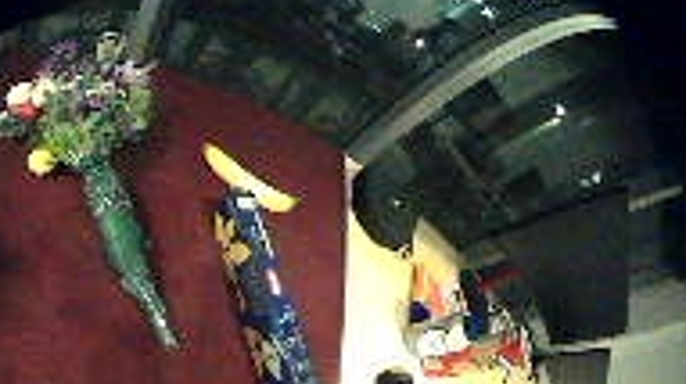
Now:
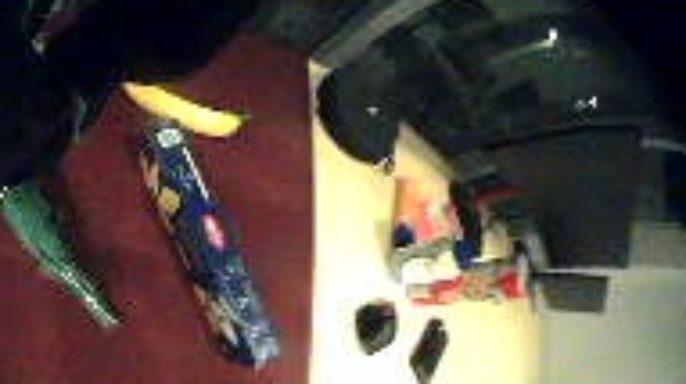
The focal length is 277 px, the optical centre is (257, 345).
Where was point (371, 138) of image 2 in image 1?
[394, 226]
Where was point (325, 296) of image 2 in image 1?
[352, 355]
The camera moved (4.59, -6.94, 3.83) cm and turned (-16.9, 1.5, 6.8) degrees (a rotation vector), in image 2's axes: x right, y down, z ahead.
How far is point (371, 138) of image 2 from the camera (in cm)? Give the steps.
Same point in image 1: (394, 226)
Lens distortion: too large to triangulate
Depth by eye: about 52.3 cm
